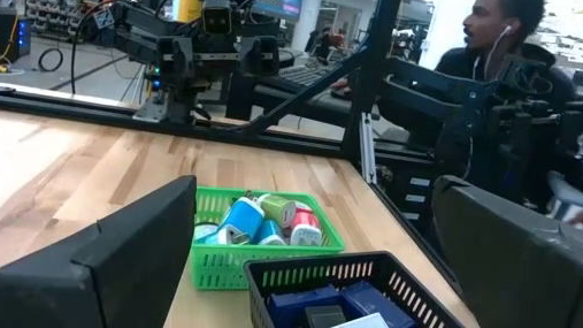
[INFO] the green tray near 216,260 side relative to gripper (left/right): Left.
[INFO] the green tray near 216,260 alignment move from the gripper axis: Left: 2.7 in / down: 6.7 in.
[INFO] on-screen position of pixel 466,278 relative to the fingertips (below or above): Below.
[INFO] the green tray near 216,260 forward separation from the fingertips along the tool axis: 6.7 in.
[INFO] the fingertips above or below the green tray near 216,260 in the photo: Above.
